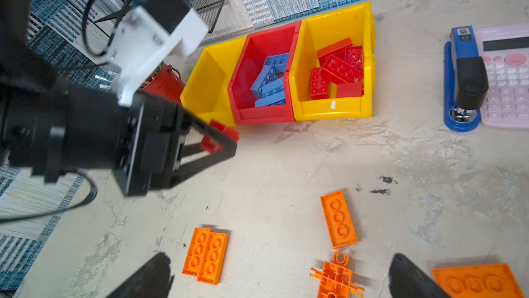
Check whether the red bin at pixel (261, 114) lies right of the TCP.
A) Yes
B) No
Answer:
B
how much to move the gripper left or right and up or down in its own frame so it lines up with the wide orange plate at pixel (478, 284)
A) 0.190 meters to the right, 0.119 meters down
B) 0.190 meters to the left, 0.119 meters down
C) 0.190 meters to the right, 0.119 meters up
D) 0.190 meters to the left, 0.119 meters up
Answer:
A
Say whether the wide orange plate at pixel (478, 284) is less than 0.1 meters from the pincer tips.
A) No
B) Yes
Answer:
A
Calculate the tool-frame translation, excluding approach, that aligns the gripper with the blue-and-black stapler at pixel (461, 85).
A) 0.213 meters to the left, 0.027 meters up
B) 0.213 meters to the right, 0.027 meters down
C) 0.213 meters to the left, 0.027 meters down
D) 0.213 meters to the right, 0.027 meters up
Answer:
D
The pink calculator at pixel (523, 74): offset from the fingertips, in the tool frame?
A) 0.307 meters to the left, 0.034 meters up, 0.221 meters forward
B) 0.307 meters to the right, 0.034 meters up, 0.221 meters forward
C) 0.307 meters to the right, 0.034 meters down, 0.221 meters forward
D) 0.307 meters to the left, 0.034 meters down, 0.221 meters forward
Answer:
B
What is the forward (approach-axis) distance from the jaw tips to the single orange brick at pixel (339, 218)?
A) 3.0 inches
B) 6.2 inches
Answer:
B
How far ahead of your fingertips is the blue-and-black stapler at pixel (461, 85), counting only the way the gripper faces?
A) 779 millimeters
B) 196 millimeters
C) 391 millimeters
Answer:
B
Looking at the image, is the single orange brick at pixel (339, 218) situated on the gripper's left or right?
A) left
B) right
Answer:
B
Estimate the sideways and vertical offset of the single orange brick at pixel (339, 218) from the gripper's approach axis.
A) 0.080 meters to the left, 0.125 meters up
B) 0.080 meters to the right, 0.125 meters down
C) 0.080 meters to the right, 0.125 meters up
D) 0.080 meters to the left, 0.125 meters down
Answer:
B
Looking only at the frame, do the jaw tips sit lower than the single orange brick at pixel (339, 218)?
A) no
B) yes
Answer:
B
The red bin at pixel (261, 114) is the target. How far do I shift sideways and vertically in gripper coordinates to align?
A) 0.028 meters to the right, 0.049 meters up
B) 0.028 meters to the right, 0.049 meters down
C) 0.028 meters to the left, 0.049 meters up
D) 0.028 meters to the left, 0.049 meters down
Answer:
D
